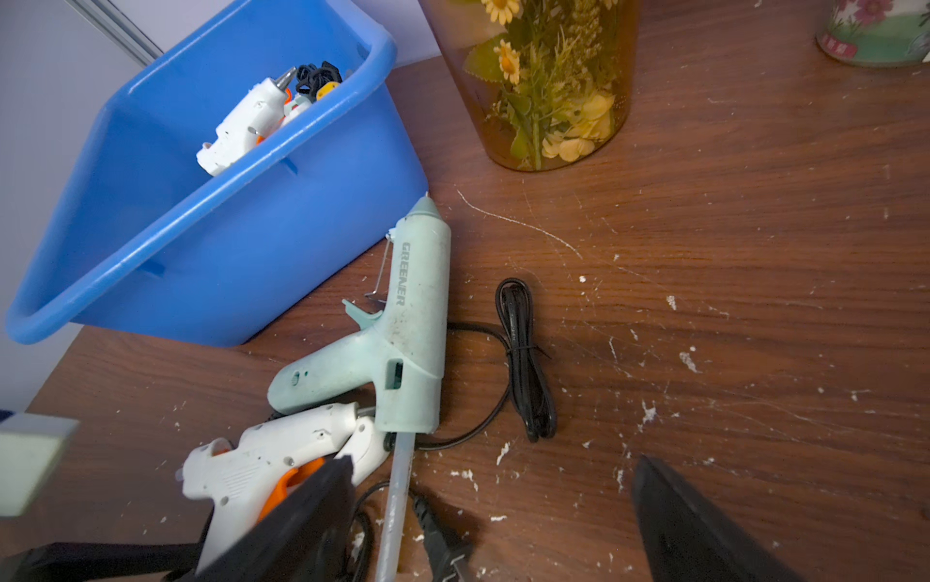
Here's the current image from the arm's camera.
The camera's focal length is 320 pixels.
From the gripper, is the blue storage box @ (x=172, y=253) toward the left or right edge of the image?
Left

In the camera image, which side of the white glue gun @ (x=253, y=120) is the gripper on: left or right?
Right

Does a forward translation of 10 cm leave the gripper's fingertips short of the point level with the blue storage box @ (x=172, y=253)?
Yes

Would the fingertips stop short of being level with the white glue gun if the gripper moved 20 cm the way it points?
Yes

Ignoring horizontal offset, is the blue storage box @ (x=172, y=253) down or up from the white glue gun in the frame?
Down

